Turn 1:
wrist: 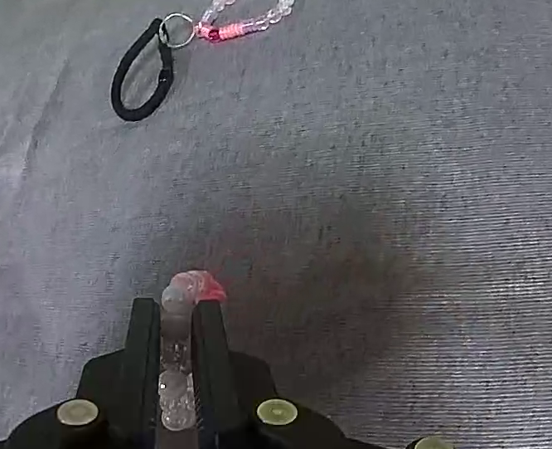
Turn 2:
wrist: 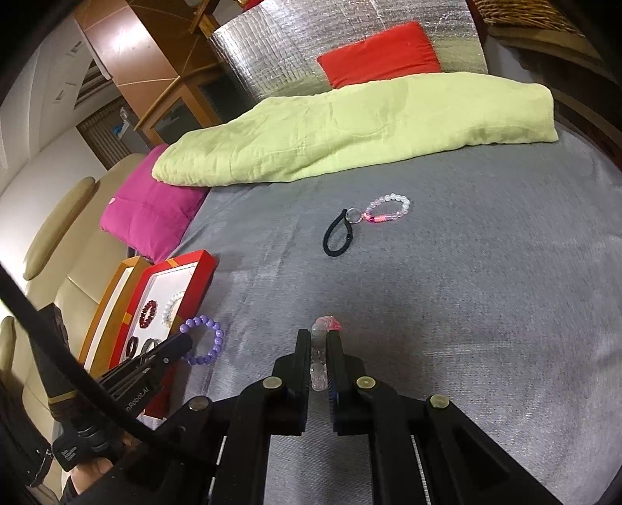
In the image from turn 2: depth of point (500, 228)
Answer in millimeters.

185 mm.

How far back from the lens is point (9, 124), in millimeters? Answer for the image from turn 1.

287 mm.

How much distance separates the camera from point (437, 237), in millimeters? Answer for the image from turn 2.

214 mm.

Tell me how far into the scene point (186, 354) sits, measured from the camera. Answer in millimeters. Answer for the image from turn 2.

198 mm.

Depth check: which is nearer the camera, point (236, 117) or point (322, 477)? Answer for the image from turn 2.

Point (322, 477).

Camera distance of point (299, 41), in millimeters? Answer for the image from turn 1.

234 mm.

